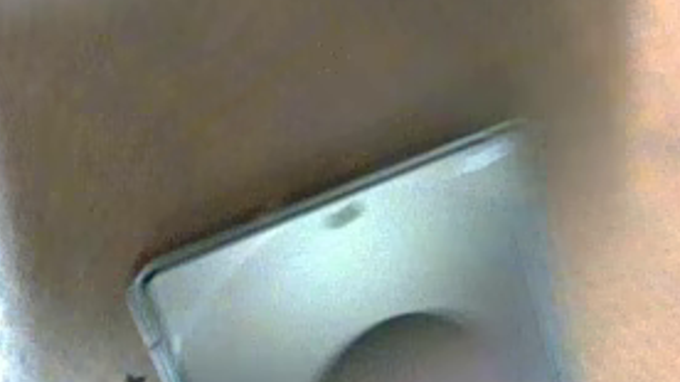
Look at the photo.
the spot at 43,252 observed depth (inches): 5.9
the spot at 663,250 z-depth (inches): 7.9
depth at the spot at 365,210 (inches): 6.3
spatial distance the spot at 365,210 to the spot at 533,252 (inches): 2.0
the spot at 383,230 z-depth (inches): 6.3
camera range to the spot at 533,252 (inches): 7.3
